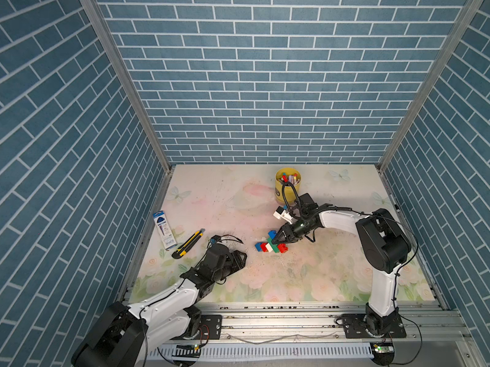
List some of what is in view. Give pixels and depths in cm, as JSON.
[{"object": "yellow black utility knife", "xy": [181, 251], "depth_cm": 90.8}, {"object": "aluminium base rail", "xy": [251, 331], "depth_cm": 74.7}, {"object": "white blue pen box", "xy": [166, 234], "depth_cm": 95.9}]
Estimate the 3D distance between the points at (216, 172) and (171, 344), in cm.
77.0
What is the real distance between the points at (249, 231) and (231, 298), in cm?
28.0
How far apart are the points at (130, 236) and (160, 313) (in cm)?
57.0
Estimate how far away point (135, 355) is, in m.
0.430
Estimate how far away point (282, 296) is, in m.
0.821
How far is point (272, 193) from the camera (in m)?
1.112
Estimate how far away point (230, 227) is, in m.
1.005
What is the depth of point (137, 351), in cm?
43.1
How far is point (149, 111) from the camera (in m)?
1.005
